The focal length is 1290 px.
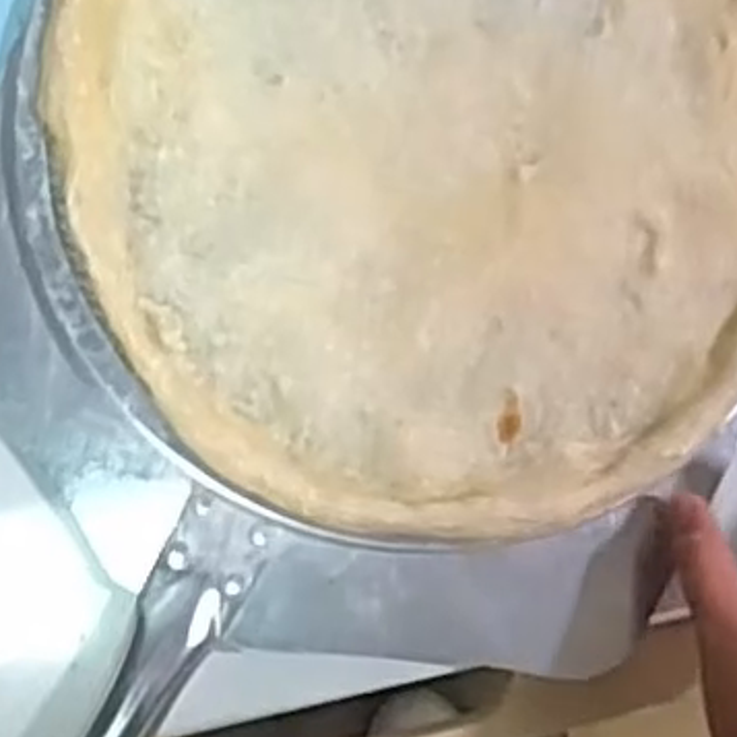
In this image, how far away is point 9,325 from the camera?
0.459m

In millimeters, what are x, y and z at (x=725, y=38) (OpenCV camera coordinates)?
(134, -124, 480)

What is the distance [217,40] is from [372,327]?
0.117m

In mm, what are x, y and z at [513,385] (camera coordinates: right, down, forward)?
(53, 6, 466)

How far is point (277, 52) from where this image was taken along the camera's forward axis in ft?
1.535

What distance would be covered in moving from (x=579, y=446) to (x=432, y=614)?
0.271ft

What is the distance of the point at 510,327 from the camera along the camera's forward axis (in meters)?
0.466

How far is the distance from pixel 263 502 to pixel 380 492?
0.041 meters

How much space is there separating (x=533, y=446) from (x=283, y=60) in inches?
6.56

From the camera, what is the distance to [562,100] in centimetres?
47.6

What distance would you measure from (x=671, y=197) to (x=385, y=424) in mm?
137

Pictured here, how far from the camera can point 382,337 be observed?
1.518ft

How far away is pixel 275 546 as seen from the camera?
46.4cm

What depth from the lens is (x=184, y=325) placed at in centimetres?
45.9

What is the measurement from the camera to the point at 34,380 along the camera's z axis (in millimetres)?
462

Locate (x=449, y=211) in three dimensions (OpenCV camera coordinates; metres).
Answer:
(0.029, -0.057, 0.468)

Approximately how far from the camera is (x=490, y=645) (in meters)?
0.480
